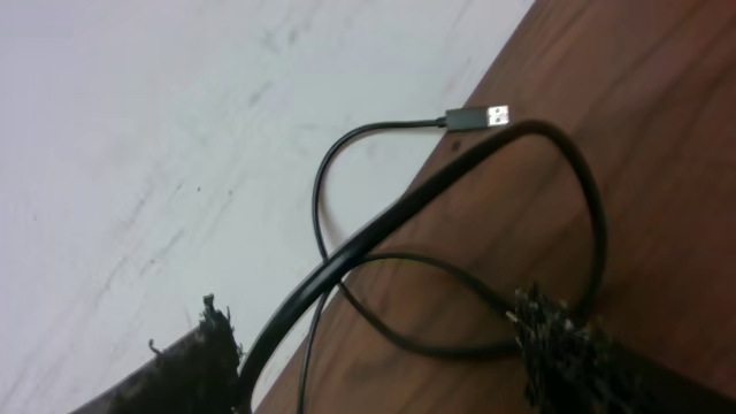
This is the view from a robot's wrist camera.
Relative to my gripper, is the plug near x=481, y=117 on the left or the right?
Right.
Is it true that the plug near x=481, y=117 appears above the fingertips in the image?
Yes.
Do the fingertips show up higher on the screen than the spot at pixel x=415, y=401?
Yes.
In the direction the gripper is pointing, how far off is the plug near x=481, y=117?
206 mm.
